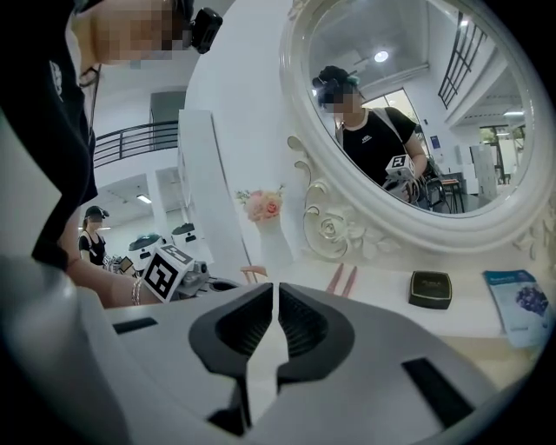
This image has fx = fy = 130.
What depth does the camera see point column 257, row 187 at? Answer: approx. 21.5 in
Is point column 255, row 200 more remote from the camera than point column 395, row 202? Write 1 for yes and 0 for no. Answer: 1
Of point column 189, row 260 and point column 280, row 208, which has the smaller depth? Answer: point column 189, row 260
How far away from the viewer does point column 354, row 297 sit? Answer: approx. 7.1 in
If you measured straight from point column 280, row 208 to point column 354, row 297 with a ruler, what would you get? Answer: approx. 9.1 in
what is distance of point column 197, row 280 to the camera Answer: approx. 7.3 in
